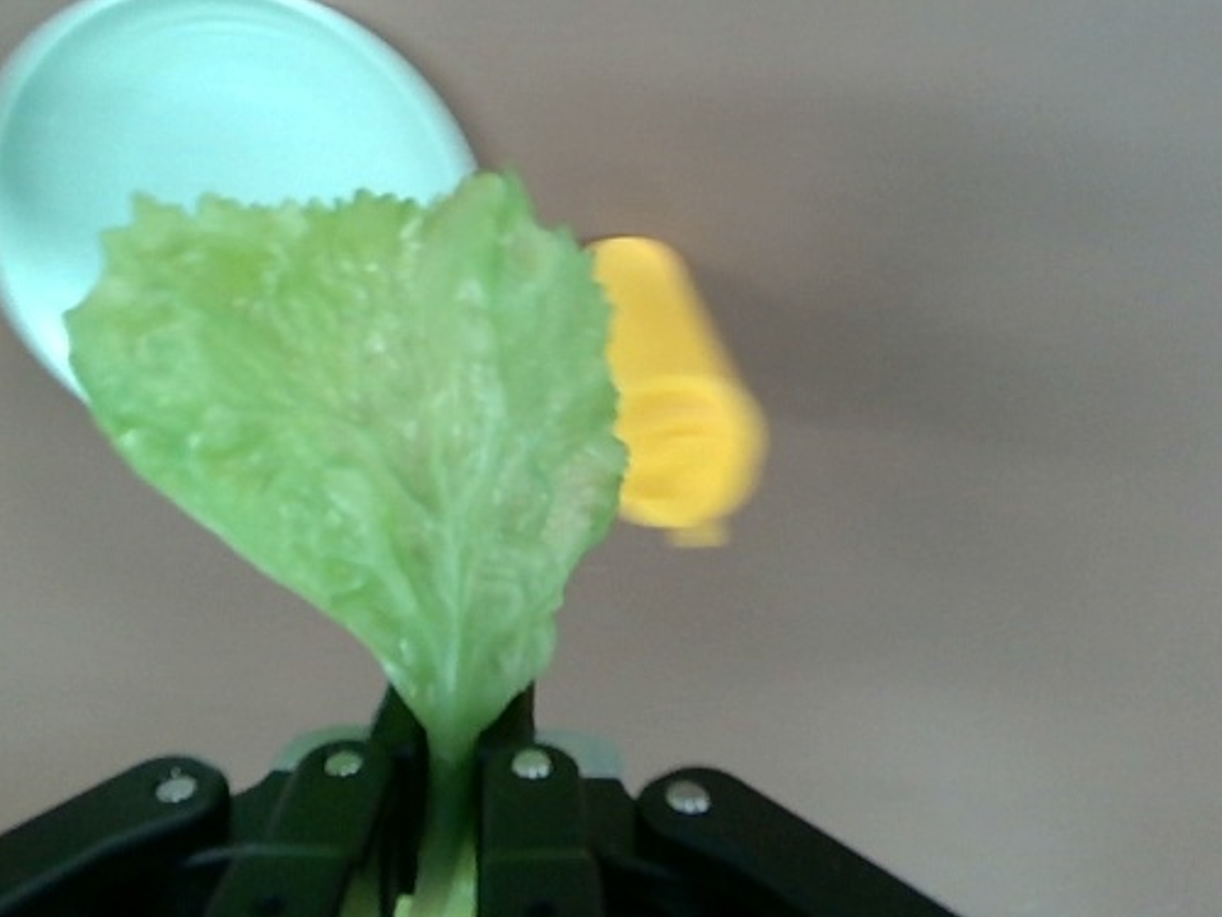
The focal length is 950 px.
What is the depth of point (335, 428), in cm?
12.8
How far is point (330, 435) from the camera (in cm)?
12.7
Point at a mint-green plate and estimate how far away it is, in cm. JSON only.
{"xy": [176, 91], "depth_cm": 36.8}
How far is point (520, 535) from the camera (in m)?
0.13
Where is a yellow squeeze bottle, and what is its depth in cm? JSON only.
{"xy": [691, 428], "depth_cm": 26.5}
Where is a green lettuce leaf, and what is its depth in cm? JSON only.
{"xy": [367, 386], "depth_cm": 13.0}
